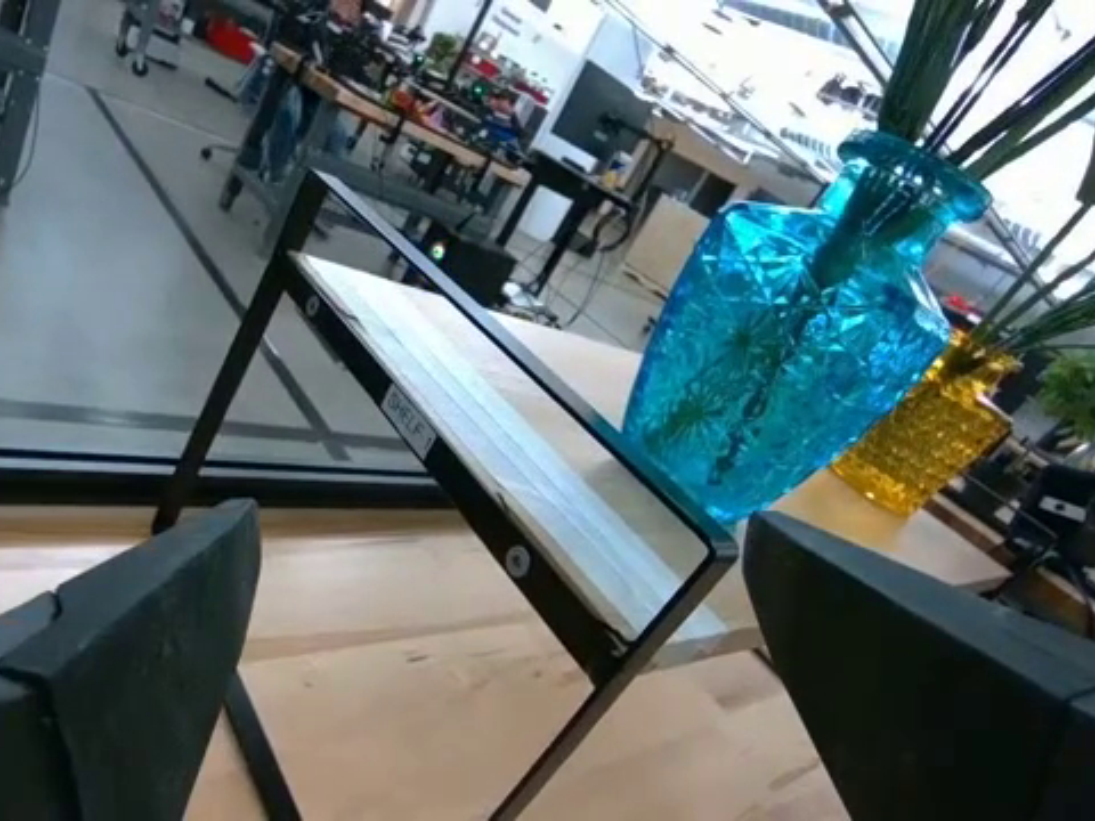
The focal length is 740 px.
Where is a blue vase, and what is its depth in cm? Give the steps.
Position in the image: (785, 363)
Edge pixels: (705, 233), (902, 396)
Size in pixels = √((902 − 705)² + (396 − 233)²) = 256 px
Physical size ≈ 8.0 cm
Distance = focal length × physical size ÷ size in pixels = 740 × 8.0 ÷ 256 = 23.1 cm
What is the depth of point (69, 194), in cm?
289.0
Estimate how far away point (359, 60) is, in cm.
331.0
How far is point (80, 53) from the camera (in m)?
4.351
